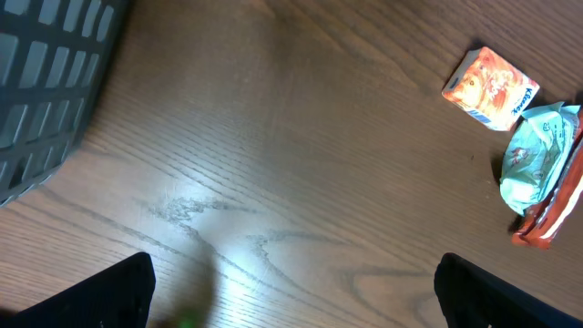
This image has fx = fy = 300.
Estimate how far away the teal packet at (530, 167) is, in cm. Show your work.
Real size ≈ 12.2 cm
Opposite edges: (512, 209), (559, 102)
Size in the image = √((559 − 512)² + (209 − 102)²) = 117 px
Depth = focal length × real size ÷ size in the image = 300 × 12.2 ÷ 117 = 31.3 cm
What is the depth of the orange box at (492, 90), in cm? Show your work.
Real size ≈ 7.4 cm
Opposite edges: (459, 67), (521, 111)
Size in the image = √((521 − 459)² + (111 − 67)²) = 76 px
Depth = focal length × real size ÷ size in the image = 300 × 7.4 ÷ 76 = 29.2 cm
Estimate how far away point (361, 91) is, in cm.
30.1
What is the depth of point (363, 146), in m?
0.314
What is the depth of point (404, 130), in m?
0.314
